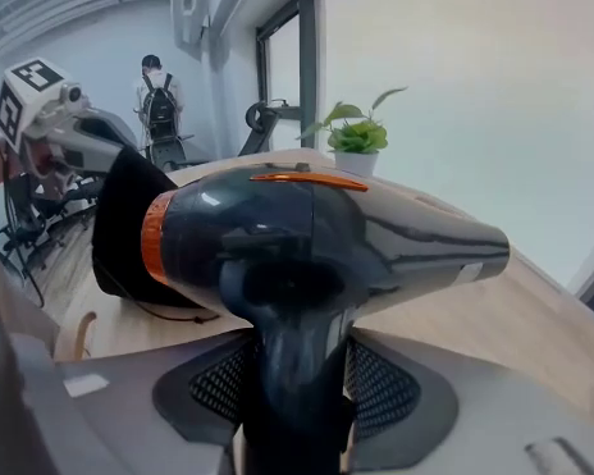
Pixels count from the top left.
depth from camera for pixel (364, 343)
About 8.4 centimetres.
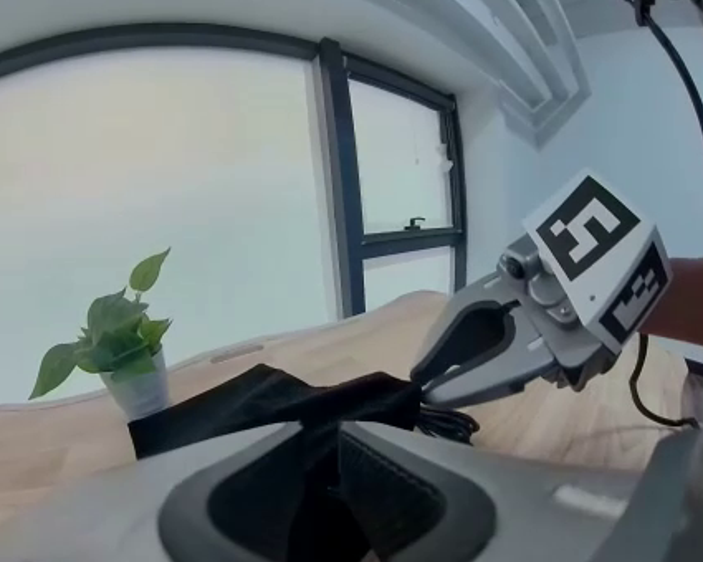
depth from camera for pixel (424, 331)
About 56.4 centimetres.
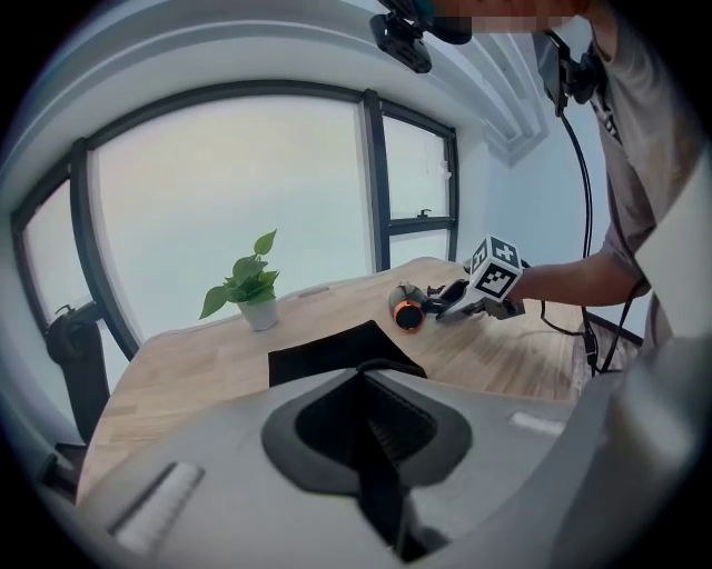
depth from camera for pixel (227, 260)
About 72.4 centimetres.
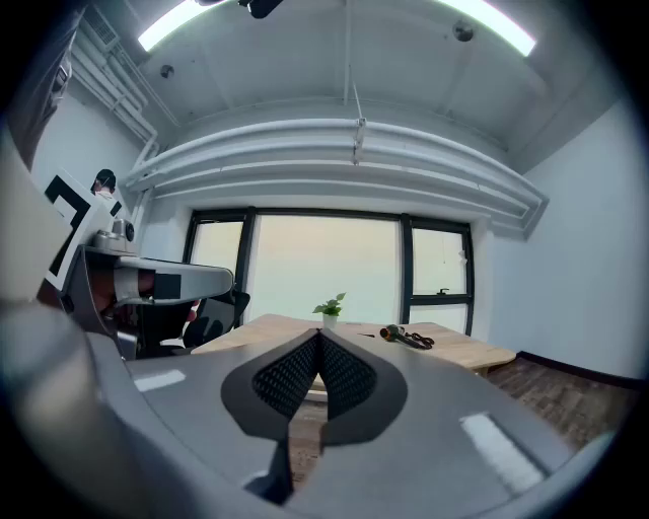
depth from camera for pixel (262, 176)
About 135.5 centimetres.
